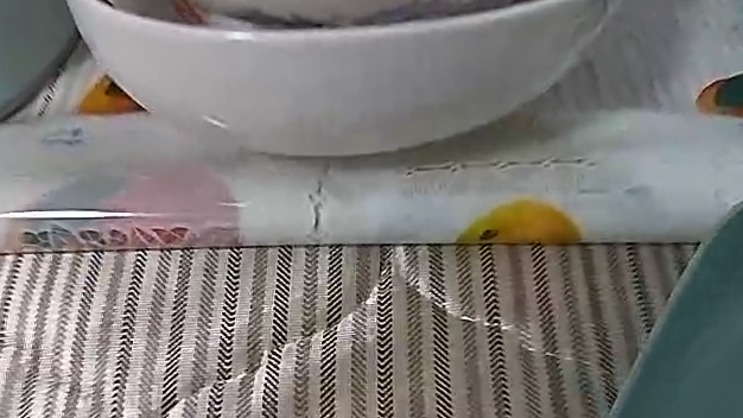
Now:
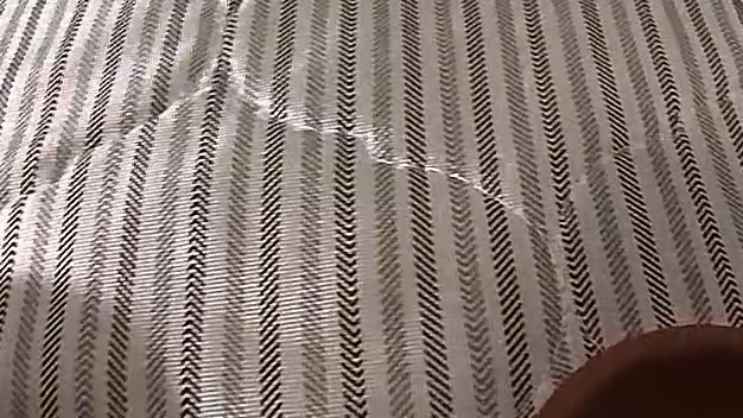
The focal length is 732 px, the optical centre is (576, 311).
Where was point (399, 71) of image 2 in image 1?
out of view
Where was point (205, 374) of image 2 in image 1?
out of view
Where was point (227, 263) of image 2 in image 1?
out of view
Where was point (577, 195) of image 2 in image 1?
out of view
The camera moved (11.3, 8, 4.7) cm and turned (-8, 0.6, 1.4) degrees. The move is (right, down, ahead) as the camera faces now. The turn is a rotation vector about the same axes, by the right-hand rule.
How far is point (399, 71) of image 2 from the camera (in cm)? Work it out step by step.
Match in image 1: out of view, so can't triangulate
Depth by eye ≈ 16.3 cm
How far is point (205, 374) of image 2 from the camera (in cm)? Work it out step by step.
Match in image 1: out of view, so can't triangulate
Depth by eye ≈ 12.5 cm
